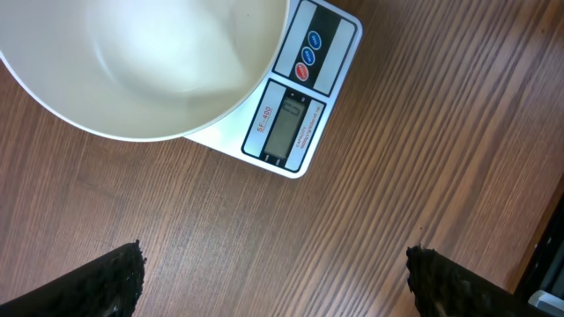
The lateral move that lines the hand up with the scale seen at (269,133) is 1 centimetre left.
The gripper's remaining advance to be level with the scale is 16 centimetres.
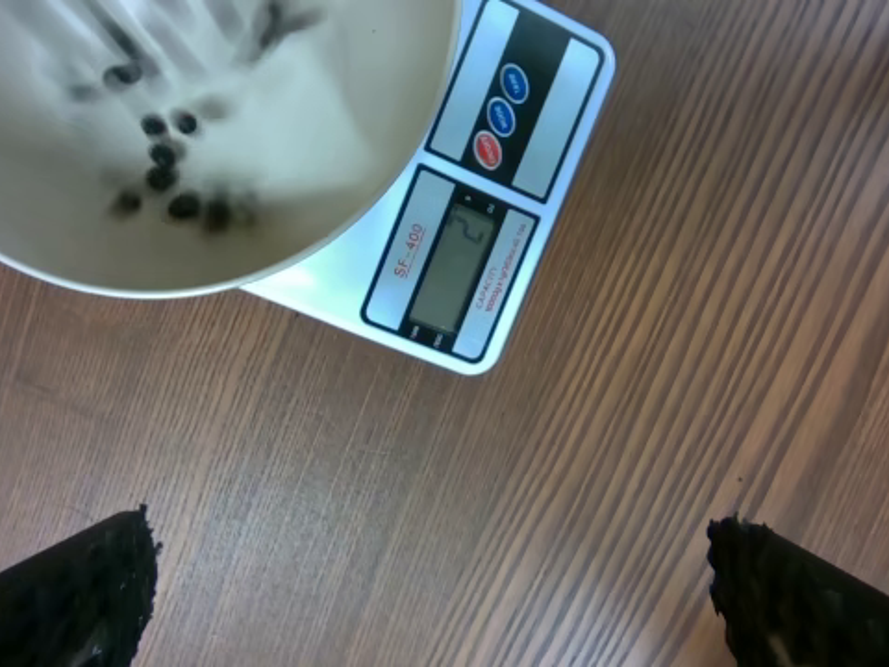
The lateral move that lines the hand up with the scale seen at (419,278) is 1 centimetre left.
The gripper's remaining advance to be level with the scale is 16 centimetres.
